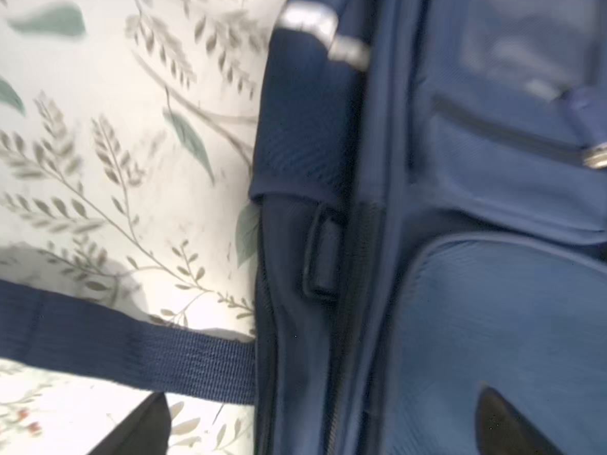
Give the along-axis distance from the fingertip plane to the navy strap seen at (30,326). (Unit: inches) Approximately 1.4 in
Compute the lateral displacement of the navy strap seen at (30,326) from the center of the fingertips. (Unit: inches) Left: 4.3 in
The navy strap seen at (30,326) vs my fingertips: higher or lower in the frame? Higher
